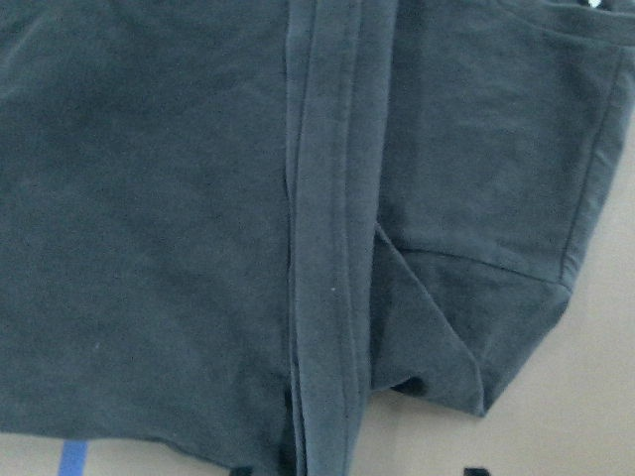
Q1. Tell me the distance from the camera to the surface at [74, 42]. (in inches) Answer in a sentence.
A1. The z-distance from the camera to the surface at [74, 42] is 8.5 inches.

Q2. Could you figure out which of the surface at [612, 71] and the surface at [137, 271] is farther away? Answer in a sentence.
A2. Between the surface at [137, 271] and the surface at [612, 71], the one that lies farther from the camera is the surface at [612, 71].

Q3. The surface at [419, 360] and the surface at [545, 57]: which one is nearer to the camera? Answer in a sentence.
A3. Out of the surface at [419, 360] and the surface at [545, 57], closest to the camera is the surface at [419, 360].

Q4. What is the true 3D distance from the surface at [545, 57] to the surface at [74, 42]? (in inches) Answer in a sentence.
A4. The direct distance between the surface at [545, 57] and the surface at [74, 42] works out to 9.0 inches.

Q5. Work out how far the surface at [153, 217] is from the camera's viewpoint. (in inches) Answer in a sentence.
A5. The distance from the camera to the surface at [153, 217] is 8.1 inches.

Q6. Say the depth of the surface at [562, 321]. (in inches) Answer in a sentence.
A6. The camera depth at the surface at [562, 321] is 8.2 inches.

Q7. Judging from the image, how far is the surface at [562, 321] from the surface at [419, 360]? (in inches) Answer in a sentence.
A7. Measured point to point, the surface at [562, 321] and the surface at [419, 360] are 2.8 inches apart.

